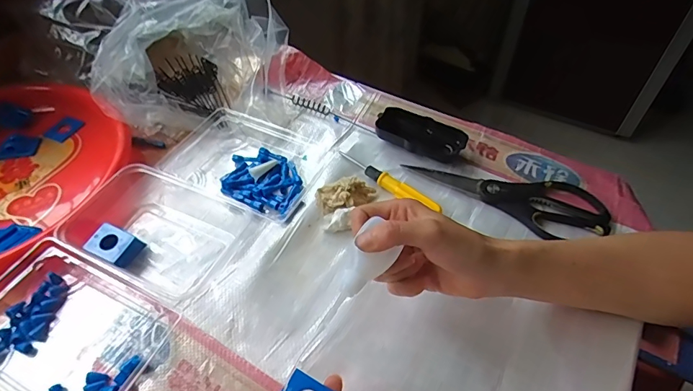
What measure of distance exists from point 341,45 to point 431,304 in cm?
145.4

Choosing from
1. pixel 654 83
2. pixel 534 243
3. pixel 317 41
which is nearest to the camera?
pixel 534 243

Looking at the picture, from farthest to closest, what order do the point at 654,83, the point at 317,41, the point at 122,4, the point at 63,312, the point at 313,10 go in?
the point at 654,83
the point at 317,41
the point at 313,10
the point at 122,4
the point at 63,312

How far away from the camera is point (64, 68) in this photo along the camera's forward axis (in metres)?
0.611

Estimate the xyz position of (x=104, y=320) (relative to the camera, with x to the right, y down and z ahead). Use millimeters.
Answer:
(-221, 114, 395)

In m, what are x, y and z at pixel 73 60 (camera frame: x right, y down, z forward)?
(-0.366, -0.180, 0.580)

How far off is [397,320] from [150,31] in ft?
1.450

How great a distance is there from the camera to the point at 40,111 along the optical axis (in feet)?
1.906

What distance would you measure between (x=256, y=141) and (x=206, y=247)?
6.09 inches

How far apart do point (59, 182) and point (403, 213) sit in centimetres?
41.3

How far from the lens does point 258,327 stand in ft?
1.278

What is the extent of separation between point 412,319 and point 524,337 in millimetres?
98

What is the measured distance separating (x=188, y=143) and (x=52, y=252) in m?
0.203

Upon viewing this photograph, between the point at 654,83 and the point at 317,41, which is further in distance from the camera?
the point at 654,83

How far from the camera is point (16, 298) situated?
15.98 inches

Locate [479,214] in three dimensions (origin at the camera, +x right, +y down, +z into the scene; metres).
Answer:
(0.146, 0.021, 0.476)

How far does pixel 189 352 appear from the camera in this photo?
1.218ft

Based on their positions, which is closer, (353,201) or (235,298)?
(235,298)

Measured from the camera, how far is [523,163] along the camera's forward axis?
1.760 feet

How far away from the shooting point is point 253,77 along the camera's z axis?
0.582m

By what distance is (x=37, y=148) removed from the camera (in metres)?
0.544

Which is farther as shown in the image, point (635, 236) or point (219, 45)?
point (219, 45)

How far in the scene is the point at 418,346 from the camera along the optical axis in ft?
1.237
